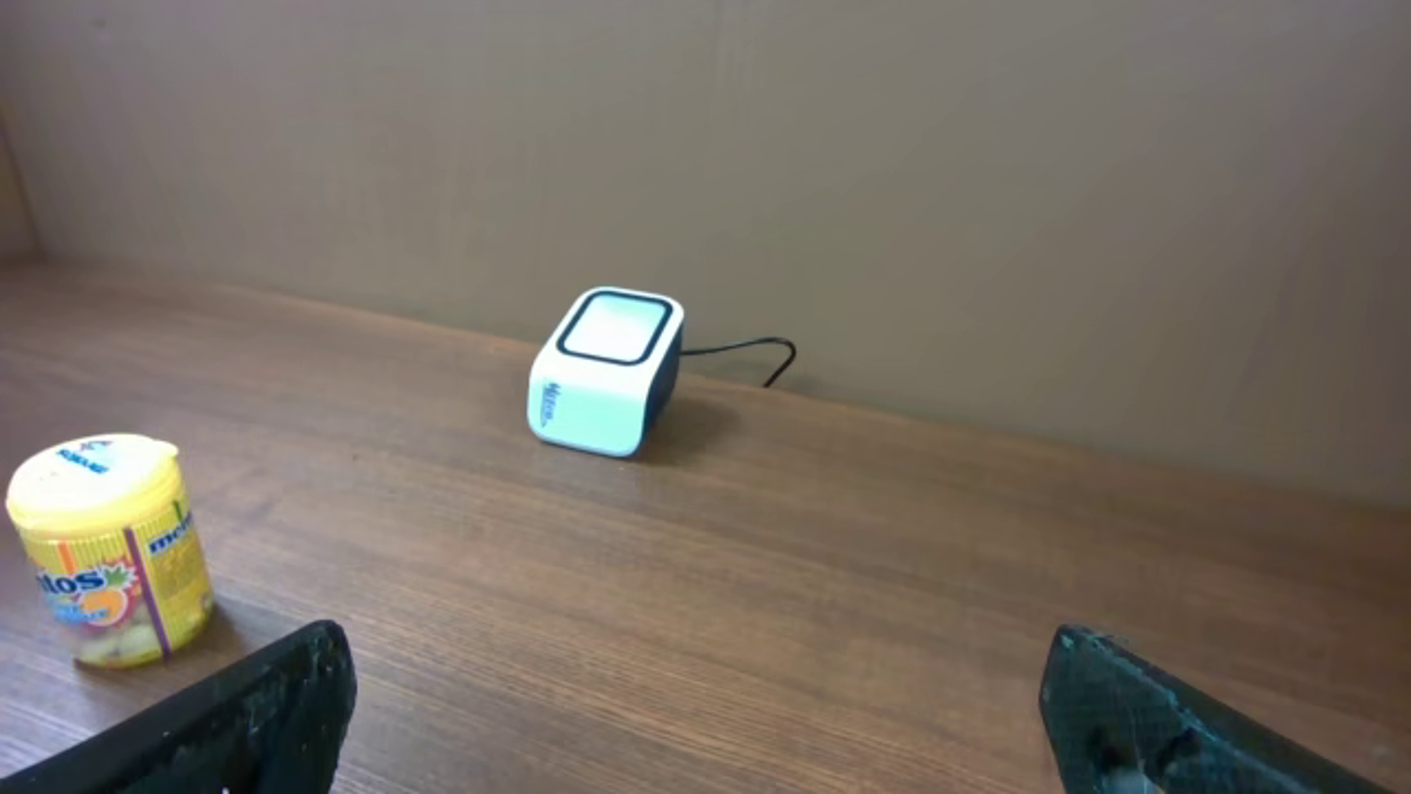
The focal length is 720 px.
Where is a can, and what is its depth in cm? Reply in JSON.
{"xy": [95, 503], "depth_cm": 28.8}
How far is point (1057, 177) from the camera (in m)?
0.525
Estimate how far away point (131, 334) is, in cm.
64.8
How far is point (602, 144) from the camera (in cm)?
62.0
